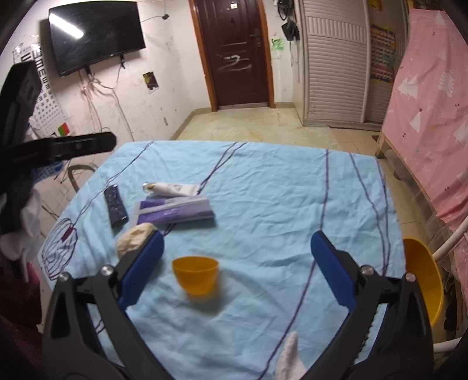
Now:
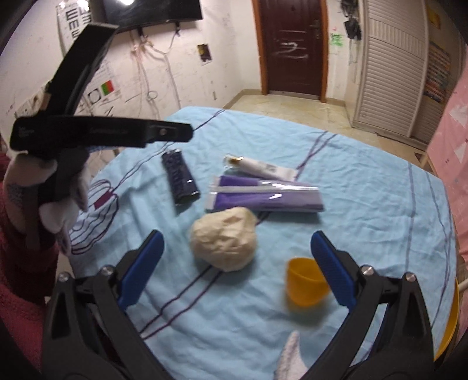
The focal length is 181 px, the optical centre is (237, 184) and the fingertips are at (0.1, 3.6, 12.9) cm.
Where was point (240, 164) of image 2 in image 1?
[154, 189]
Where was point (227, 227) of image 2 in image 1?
[134, 237]
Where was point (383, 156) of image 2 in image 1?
[293, 151]
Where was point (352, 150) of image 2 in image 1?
[258, 154]
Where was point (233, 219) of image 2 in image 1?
[138, 232]
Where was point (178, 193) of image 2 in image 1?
[113, 219]
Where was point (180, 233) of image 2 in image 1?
[115, 249]
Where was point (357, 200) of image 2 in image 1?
[255, 200]
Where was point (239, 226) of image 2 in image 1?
[142, 237]
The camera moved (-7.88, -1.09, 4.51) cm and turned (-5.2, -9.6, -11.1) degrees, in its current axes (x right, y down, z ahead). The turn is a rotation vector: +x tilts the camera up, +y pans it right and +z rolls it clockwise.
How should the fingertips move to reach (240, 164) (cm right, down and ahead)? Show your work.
Match in image 1: (154, 189)
Lens distortion: too large to triangulate
Estimated depth: about 21.3 cm
Right of the camera = (x - centre x) * depth / focal length = (240 - 237) * 21.3 / 181 = 0.4 cm
Down from the camera = (y - centre y) * depth / focal length = (164 - 184) * 21.3 / 181 = -2.4 cm
Offset = (right, down, depth) - fingertips = (0.4, -2.4, 21.3) - (0.1, 3.6, 12.9) = (0.3, -6.0, 8.4) cm
Between the fingers? no
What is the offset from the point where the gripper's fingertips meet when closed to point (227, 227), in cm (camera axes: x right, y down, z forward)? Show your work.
Match in image 1: (134, 237)
Lens distortion: too large to triangulate
Estimated depth: about 13.4 cm
Right of the camera = (x - centre x) * depth / focal length = (227 - 237) * 13.4 / 181 = -0.7 cm
Down from the camera = (y - centre y) * depth / focal length = (227 - 184) * 13.4 / 181 = 3.2 cm
Offset = (right, down, depth) - fingertips = (-0.7, 3.2, 13.4) - (0.1, 3.6, 12.9) = (-0.8, -0.4, 0.5) cm
Between the fingers? maybe
